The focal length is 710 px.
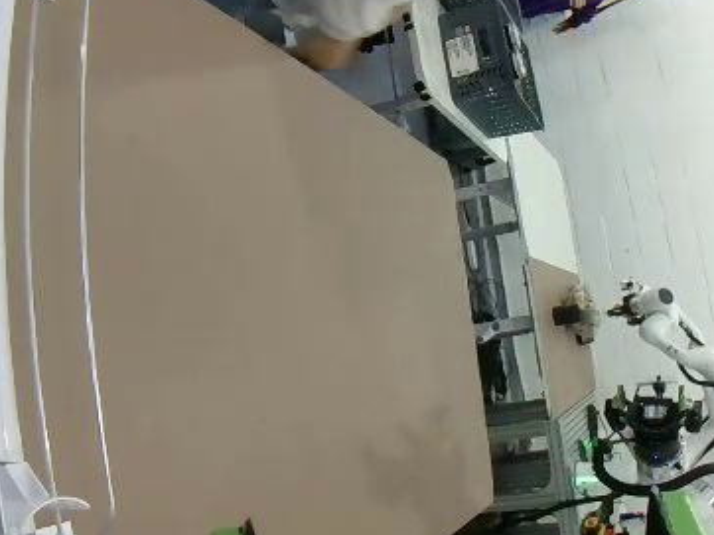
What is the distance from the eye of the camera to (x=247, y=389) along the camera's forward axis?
1.954 ft

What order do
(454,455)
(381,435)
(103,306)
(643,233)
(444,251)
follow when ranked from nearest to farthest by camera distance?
(103,306)
(381,435)
(454,455)
(444,251)
(643,233)

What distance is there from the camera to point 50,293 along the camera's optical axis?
42.2cm

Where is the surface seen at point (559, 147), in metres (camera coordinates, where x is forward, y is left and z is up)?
(4.876, -1.418, 0.873)

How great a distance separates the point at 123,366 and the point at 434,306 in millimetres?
639

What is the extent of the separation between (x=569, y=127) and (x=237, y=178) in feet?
15.083

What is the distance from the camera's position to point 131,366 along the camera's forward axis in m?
0.476

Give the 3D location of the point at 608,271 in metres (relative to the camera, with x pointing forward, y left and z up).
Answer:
(4.624, -1.700, -0.011)

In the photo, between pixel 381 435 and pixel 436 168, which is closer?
pixel 381 435

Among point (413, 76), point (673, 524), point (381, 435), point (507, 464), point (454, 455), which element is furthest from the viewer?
point (507, 464)

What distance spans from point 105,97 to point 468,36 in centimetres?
103.4

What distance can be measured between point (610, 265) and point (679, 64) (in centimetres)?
150.8

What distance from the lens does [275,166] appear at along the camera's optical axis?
2.309 feet

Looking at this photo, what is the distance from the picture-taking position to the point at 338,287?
780mm

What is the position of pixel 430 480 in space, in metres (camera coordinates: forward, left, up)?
(0.919, -0.096, -0.285)

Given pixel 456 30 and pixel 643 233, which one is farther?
pixel 643 233

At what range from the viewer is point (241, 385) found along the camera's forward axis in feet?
1.935

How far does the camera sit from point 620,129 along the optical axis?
4.644m

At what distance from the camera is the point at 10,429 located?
36.8cm

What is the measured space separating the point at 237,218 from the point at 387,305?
1.043ft

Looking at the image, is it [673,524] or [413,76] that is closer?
[673,524]

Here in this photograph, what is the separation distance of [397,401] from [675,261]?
4060 mm

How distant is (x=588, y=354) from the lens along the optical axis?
359.2cm
